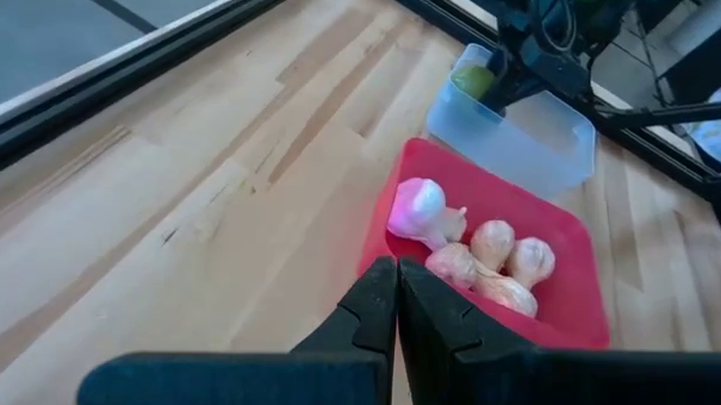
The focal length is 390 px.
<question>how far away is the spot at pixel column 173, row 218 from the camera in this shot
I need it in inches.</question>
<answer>10.7 inches.</answer>
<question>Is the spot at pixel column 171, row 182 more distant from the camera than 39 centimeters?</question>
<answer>No.</answer>
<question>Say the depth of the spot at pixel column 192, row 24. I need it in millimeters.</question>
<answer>375 millimeters.</answer>
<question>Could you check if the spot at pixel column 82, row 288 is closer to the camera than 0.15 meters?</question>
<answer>No.</answer>
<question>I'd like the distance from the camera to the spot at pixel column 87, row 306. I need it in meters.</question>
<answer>0.222 meters.</answer>
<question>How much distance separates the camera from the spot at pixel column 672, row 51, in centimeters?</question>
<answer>385.5 centimeters.</answer>
